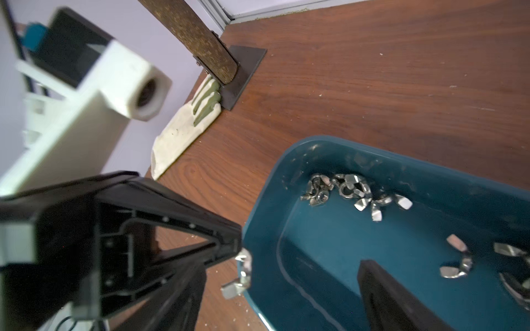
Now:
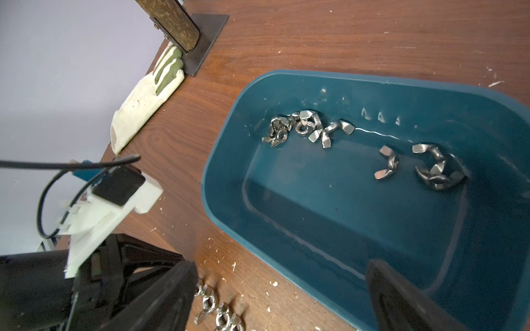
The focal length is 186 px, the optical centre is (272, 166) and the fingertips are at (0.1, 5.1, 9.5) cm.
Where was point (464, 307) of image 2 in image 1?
out of view
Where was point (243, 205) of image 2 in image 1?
[277, 268]
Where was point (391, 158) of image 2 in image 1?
[465, 258]
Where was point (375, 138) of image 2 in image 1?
[439, 218]
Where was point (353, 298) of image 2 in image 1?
out of view
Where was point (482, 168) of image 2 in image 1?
out of view
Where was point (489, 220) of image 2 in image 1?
out of view
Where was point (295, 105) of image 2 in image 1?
[339, 165]
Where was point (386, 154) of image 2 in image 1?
[456, 247]
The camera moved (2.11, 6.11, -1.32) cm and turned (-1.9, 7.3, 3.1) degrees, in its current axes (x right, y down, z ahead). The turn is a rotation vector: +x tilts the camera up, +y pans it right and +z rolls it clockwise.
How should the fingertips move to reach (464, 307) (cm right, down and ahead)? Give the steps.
Match in image 1: out of view, so can't triangulate
Depth by eye ≈ 12.0 cm
Right of the camera ≈ 12.4 cm
Down from the camera ≈ 8.6 cm
Offset = (right, down, depth) − fingertips = (12.4, 8.6, 12.0) − (0.1, 5.1, 9.5) = (12.3, 3.5, 2.5) cm
Between the fingers? no
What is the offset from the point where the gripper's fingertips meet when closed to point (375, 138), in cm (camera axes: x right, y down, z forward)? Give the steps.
Match in image 1: (439, 218)
Lens distortion: small
Corrected for the turn = (439, 218) rotated by (1.9, -7.3, -3.1) degrees = (401, 199)
Shift in y = 199 − 138 = 61 px
Pixels from centre = 199 − 166 = 33 px
Depth = (focal length × move down − pixels from centre × move ahead) / shift = (186 × 6.11 − 33 × (-1.32)) / 61 = (1136.46 − (-43.56)) / 61 = 1180.02 / 61 = 19.3 cm
Right of the camera ≈ 10.5 cm
Down from the camera ≈ -2.8 cm
Offset = (right, down, depth) − fingertips = (10.5, -2.8, 19.3) − (0.1, 5.1, 9.5) = (10.4, -7.9, 9.8) cm
Between the fingers? no
